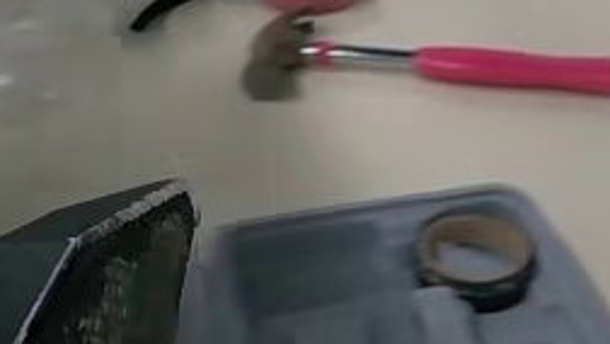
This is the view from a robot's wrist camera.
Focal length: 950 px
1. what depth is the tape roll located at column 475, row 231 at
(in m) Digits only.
0.339
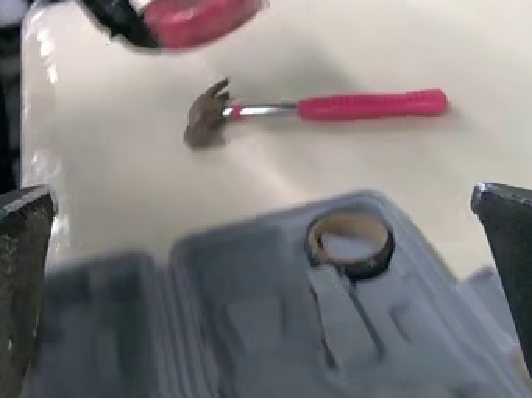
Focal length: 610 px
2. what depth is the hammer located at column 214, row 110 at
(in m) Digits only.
0.443
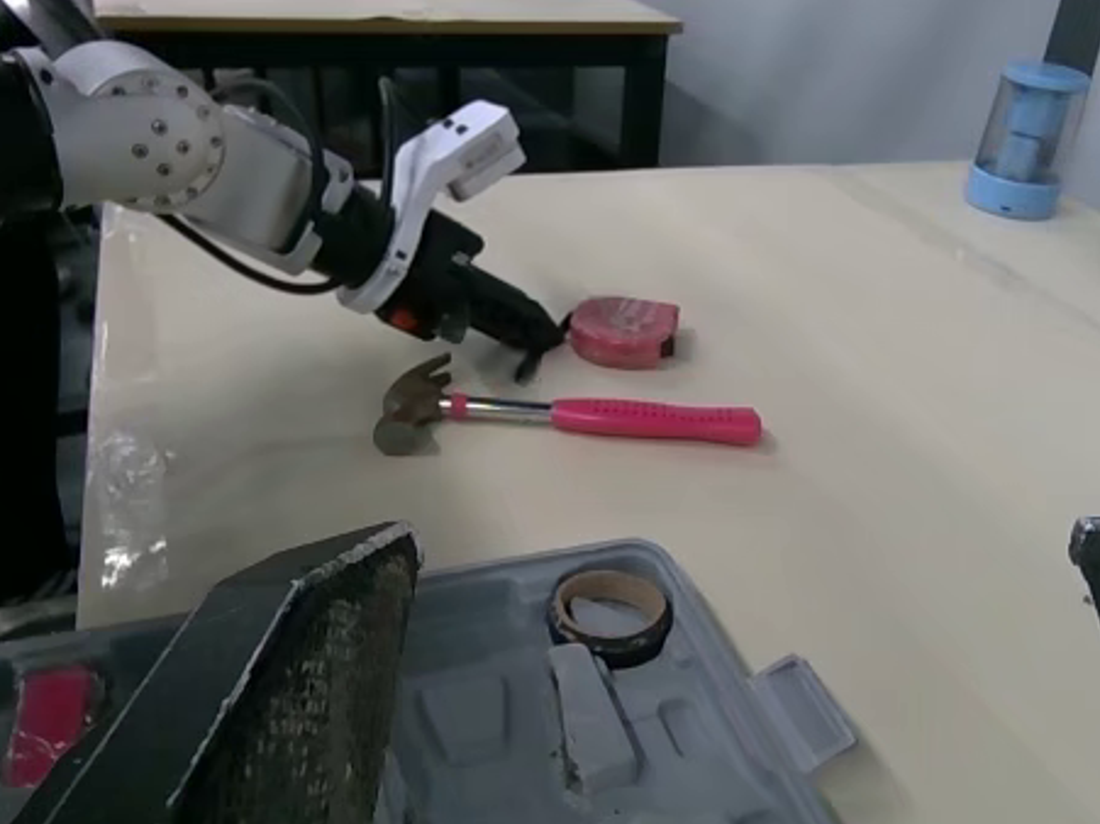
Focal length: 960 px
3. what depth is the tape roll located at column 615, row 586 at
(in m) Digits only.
0.349
